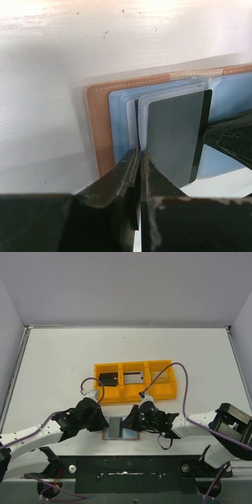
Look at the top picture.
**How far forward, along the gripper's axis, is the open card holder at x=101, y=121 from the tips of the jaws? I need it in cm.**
It's 1.9 centimeters.

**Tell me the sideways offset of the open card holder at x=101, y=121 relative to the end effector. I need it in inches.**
1.1 inches left, roughly.

